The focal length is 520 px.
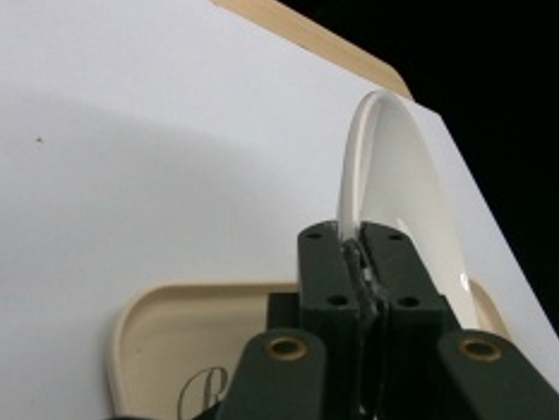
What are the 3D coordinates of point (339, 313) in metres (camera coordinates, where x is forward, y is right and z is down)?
(0.081, 0.010, 0.016)

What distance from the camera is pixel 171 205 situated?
0.266m

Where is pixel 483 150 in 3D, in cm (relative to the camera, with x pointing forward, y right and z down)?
(118.8, 47.4, -13.9)

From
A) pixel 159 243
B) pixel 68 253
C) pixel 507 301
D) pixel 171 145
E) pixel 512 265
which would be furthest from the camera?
pixel 512 265

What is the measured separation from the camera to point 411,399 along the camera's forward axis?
0.082 metres

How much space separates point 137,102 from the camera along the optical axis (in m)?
0.289

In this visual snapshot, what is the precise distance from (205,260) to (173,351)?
0.055 m

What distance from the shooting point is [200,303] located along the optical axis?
24.1 cm

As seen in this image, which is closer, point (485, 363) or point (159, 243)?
point (485, 363)

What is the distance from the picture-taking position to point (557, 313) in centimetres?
113.4

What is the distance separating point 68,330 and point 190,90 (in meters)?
0.182

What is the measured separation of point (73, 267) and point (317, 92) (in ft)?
1.009

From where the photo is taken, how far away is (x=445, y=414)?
0.070 m

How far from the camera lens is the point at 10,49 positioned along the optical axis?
24.7cm

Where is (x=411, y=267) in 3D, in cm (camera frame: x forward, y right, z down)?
(9.7, 2.5, 1.1)

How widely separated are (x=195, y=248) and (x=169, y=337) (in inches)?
2.09

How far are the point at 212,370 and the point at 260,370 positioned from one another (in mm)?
173

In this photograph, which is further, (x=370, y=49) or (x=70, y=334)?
(x=370, y=49)

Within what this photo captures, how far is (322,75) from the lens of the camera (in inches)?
19.34

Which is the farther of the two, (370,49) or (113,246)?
(370,49)

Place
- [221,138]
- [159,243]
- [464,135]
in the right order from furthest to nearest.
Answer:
1. [464,135]
2. [221,138]
3. [159,243]

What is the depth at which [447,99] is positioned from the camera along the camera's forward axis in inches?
47.90

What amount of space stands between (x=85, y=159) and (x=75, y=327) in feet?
0.269
